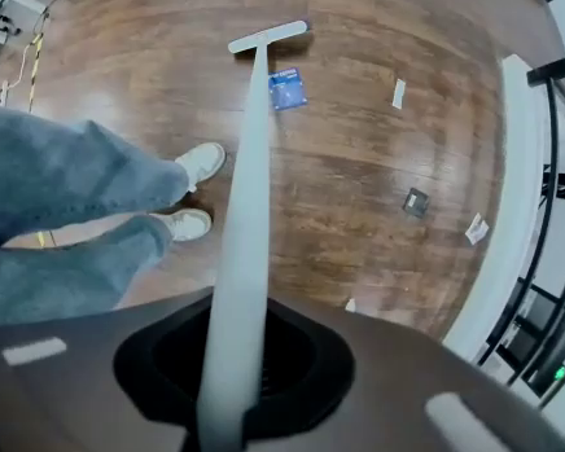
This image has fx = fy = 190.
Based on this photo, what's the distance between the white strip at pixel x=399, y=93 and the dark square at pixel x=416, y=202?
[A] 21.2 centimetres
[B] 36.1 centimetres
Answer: B
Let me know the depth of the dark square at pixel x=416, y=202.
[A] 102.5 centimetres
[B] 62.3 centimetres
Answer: B
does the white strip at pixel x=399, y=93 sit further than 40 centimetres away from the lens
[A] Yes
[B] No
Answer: A
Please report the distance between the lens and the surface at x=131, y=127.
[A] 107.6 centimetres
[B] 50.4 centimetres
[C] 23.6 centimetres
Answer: B
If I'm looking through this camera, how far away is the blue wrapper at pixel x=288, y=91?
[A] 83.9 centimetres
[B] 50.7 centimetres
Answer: B
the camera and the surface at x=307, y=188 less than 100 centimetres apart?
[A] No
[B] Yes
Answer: B
